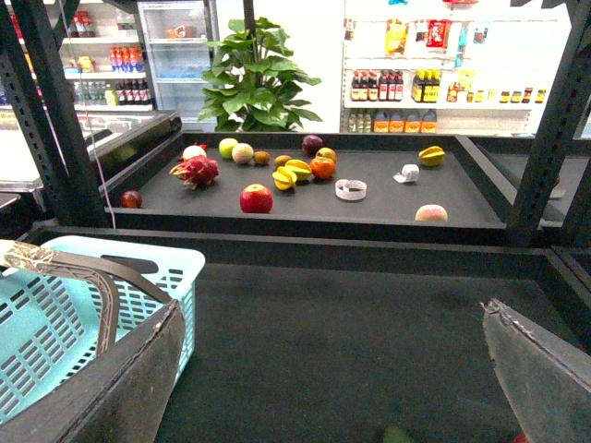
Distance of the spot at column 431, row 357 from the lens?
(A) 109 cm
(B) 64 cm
(B)
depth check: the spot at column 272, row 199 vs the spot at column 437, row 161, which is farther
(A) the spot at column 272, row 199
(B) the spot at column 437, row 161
(B)
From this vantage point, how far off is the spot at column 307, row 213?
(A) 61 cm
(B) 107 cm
(B)
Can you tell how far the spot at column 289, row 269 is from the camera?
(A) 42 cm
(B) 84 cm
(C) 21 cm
(B)
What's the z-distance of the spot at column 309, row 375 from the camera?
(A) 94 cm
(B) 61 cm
(B)
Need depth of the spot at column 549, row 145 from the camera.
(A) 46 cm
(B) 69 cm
(B)
